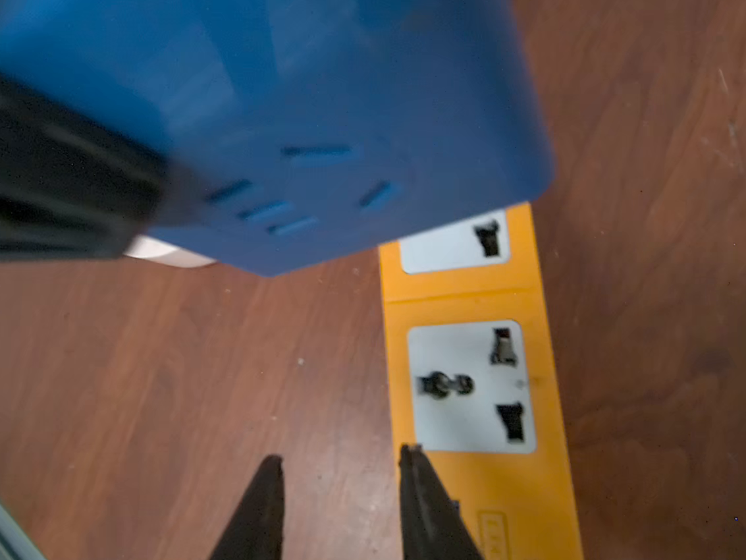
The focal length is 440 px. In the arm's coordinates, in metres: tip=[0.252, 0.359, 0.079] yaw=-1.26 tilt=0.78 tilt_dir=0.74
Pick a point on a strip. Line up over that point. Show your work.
Strip: pixel (477, 387)
Where the gripper would land: (402, 447)
Error right in the image ≈ 0.022 m
Error up in the image ≈ 0.016 m
Image right, in the arm's axes = (cos(yaw), sin(yaw)) = (cos(-1.26), sin(-1.26)) = (0.306, -0.952)
Image up, in the arm's axes = (-sin(yaw), cos(yaw)) = (0.952, 0.306)
Move = error right × image right + error up × image up = 0.022 × (0.306, -0.952) + 0.016 × (0.952, 0.306) = (0.022, -0.016) m
Target = tip + move = (0.252, 0.359) + (0.022, -0.016) = (0.274, 0.343) m
Length of the move = √(0.022² + (-0.016)²) = 0.027 m
Lined up before moving (within 0.02 m)? 0.027 ≥ 0.02, so no
